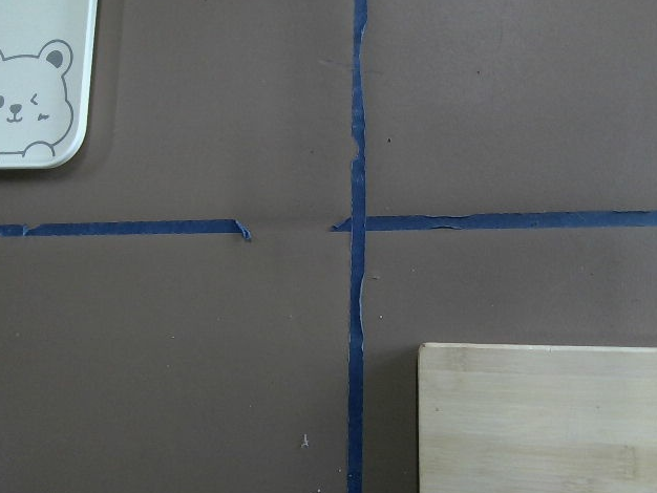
Prompt: Give me the direct distance from pixel (285, 218) to pixel (75, 382). Use inches. Round it.
Response: 8 inches

Prompt: How far would I have to move to get from pixel (361, 149) to pixel (37, 318) in a straight line in inches? Round it.
Response: 11 inches

Prompt: How much distance separates the camera from pixel (361, 149) in inches? Round it.
Response: 14 inches

Prompt: I'd like the distance from the camera to pixel (369, 312). Use inches. Round it.
Response: 13 inches

Prompt: What's the camera depth reading for pixel (188, 120) in inches? Round it.
Response: 15 inches

Prompt: Say the depth of pixel (427, 29). Use inches. Round it.
Response: 13 inches

